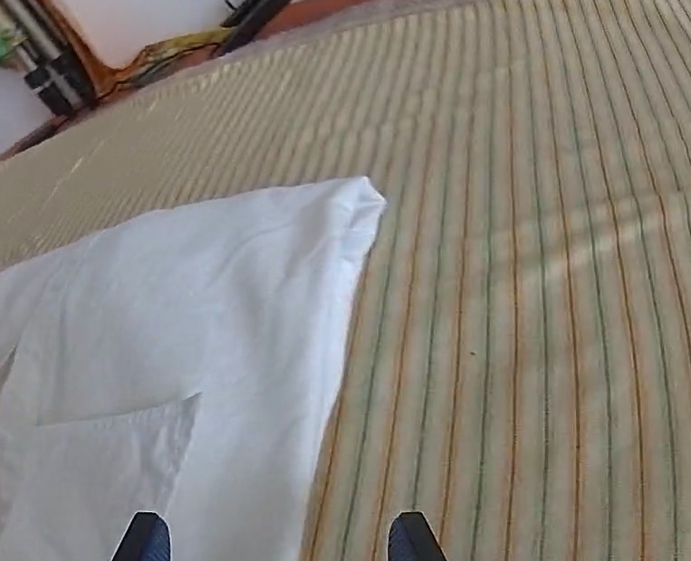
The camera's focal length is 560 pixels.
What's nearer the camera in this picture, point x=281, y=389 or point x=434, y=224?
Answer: Point x=281, y=389
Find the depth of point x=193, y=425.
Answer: 16.6 centimeters
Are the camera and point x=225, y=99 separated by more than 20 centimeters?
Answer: Yes
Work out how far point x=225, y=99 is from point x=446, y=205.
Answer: 22.1 centimeters
